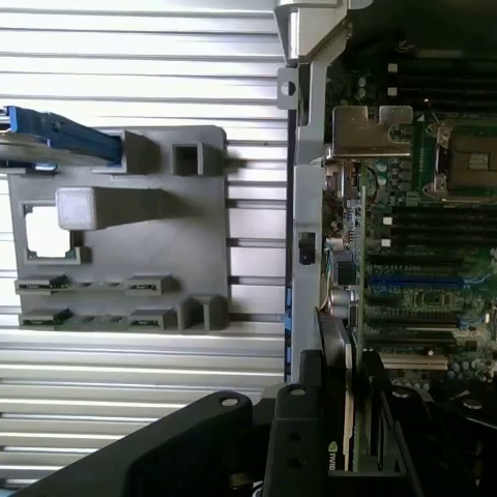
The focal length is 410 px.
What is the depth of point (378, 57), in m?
0.369
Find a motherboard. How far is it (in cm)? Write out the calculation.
Pixel: (480, 194)
Opposite edges: (475, 379), (481, 63)
Size in pixels = sqrt((481 - 475)^2 + (379 - 63)^2) = 316 px
Physical size ≈ 30.5 cm
Depth = focal length * physical size / size in pixels = 410 * 30.5 / 316 = 39.6 cm
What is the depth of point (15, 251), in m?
0.415
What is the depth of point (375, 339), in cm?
40.8
